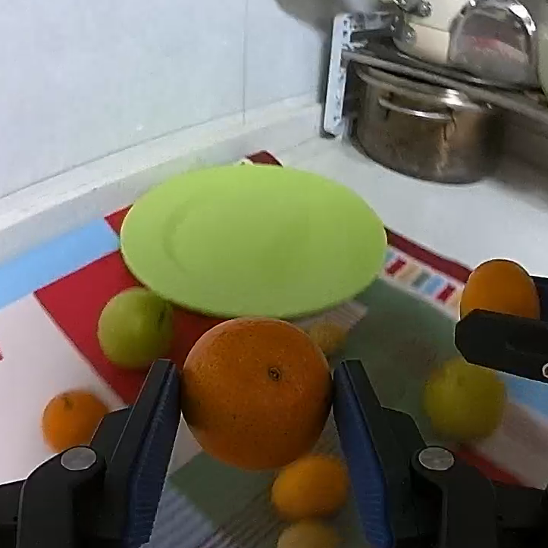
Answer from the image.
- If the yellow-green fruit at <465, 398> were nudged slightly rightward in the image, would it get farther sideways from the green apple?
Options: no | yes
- yes
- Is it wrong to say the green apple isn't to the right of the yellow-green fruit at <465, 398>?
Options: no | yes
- no
